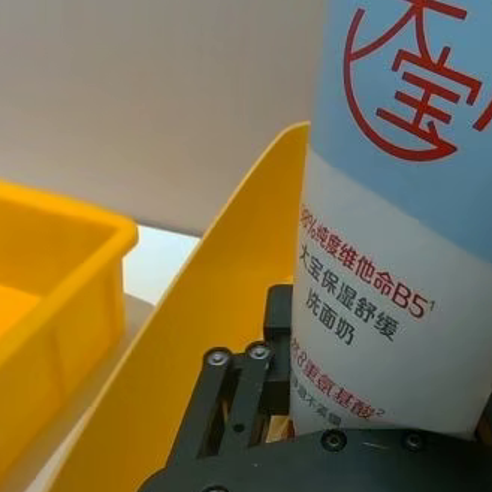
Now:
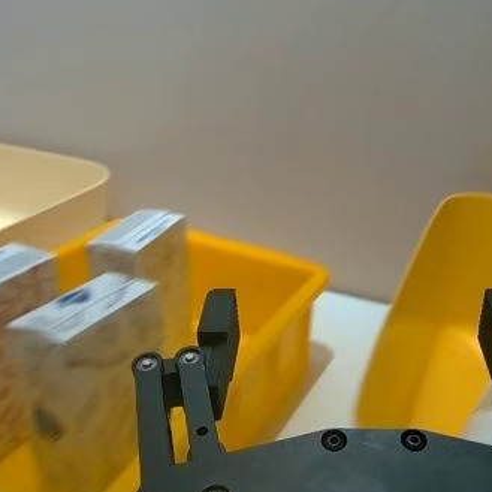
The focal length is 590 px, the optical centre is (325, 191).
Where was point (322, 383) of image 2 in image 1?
hidden
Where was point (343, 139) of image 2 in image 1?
[169, 53]
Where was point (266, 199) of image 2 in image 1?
[85, 125]
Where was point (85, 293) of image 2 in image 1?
out of view
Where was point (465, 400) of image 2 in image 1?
hidden
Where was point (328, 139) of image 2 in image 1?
[150, 52]
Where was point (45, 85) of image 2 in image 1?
out of view
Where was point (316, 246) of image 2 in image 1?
[150, 180]
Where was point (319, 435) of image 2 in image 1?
on the gripper
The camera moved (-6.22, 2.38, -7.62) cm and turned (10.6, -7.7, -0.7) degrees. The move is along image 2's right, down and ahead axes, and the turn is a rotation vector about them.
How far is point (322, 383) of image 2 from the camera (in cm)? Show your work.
Match in image 1: hidden, so can't triangulate
Depth ≈ 39.9 cm
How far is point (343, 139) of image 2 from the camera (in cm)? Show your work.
Match in image 1: (169, 53)
Lens distortion: small
With the camera's turn undone = (169, 53) rotated by (-10.6, 7.7, 0.7) degrees = (255, 165)
Parallax in x = 255 − 343 = -88 px
Pixels from centre = 255 − 325 = -70 px
Depth = (focal length × move right − pixels from centre × move ahead) ÷ parallax = (590 × (-6.22) − (-70) × (-7.62)) ÷ (-88) = (-3669.8 − 533.4) ÷ (-88) = -4203.2 ÷ (-88) = 47.8 cm
